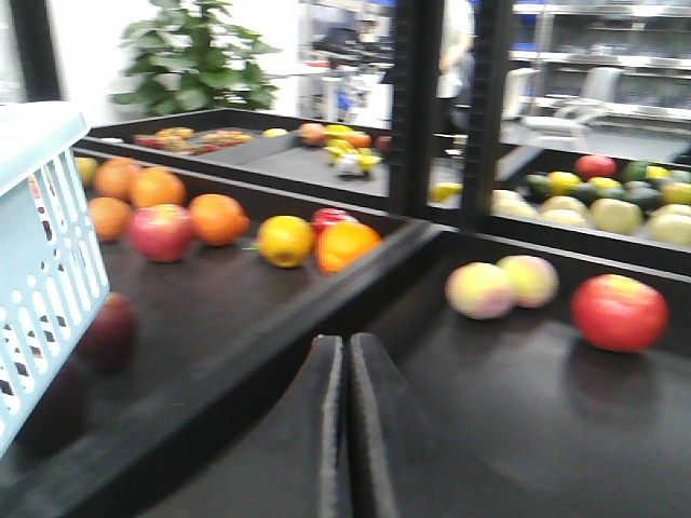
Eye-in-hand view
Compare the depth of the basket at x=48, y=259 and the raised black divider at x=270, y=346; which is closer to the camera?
The basket.

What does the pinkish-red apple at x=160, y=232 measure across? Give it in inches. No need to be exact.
4 inches.

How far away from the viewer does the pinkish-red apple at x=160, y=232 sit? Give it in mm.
828 millimetres.

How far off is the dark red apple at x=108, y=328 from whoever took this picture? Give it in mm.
555 millimetres.

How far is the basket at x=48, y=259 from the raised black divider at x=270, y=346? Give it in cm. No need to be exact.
24 centimetres.

